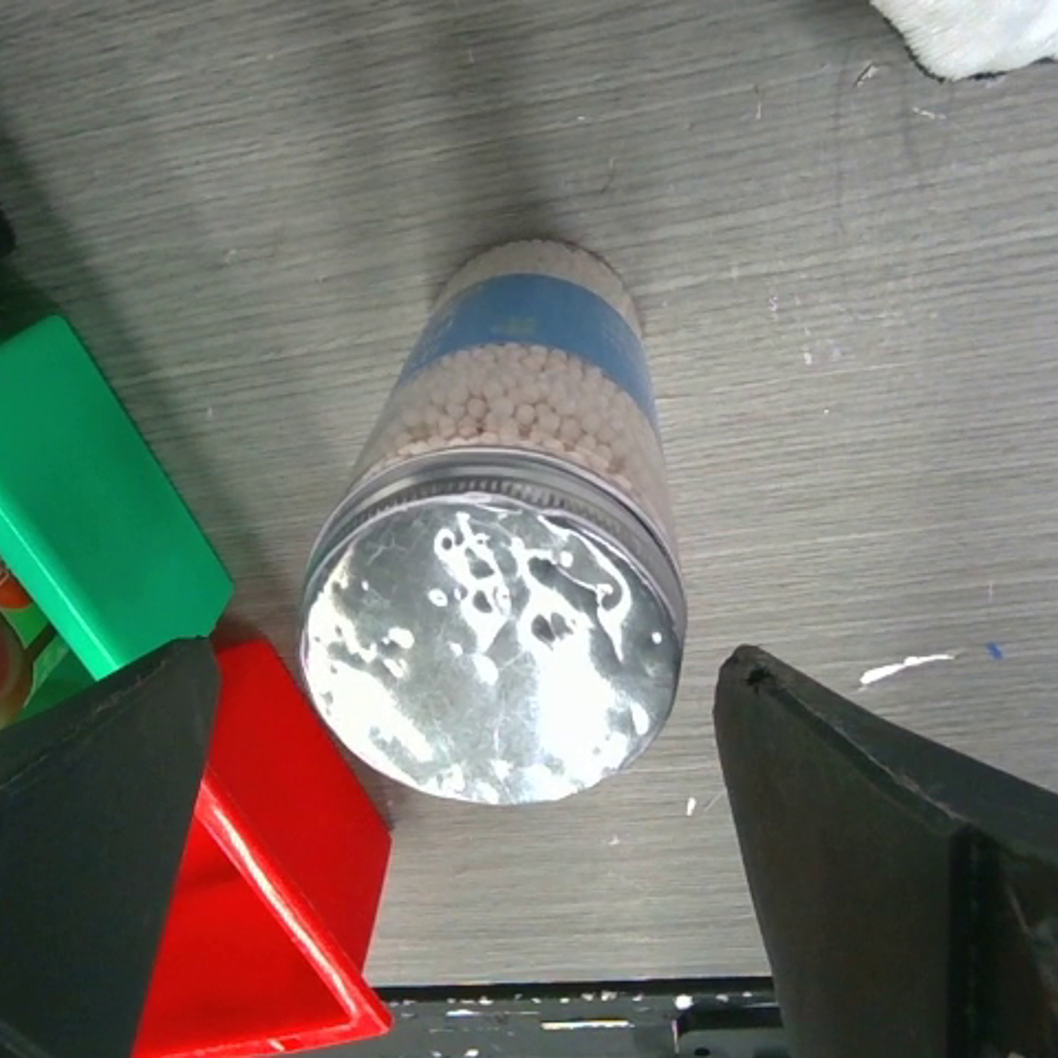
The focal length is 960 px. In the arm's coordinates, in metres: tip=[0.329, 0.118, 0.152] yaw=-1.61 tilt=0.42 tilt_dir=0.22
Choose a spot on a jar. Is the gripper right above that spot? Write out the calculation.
Jar: at (497, 611)
Where the gripper would land: (456, 656)
Error right in the image ≈ 0.007 m
Error up in the image ≈ 0.015 m
Image right, in the arm's axes = (cos(yaw), sin(yaw)) = (cos(-1.61), sin(-1.61)) = (-0.039, -0.999)
Image up, in the arm's axes = (-sin(yaw), cos(yaw)) = (0.999, -0.039)
Move = error right × image right + error up × image up = 0.007 × (-0.039, -0.999) + 0.015 × (0.999, -0.039) = (0.015, -0.008) m
New position = tip + move = (0.329, 0.118) + (0.015, -0.008) = (0.344, 0.110) m
Length of the move = √(0.015² + (-0.008)²) = 0.017 m
Lined up (within 0.02 m)? 0.017 < 0.02, so yes
